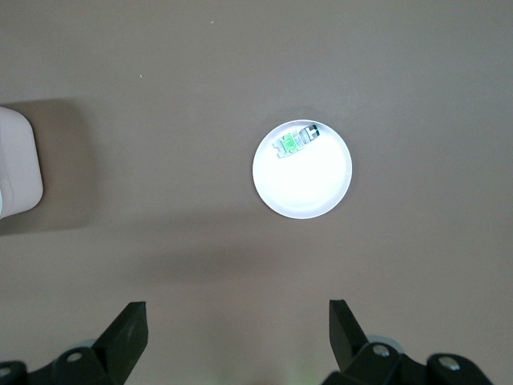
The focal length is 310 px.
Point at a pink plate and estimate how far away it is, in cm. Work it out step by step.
Pixel: (309, 193)
Edges: (254, 160), (350, 179)
Size in the image = sqrt((350 - 254)^2 + (179 - 160)^2) = 98 px
Real size: about 18.5 cm
Distance = focal length * real size / size in the image = 310 * 18.5 / 98 = 58.5 cm
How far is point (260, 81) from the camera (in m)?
0.577
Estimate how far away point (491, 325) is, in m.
0.619
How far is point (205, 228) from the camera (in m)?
0.618
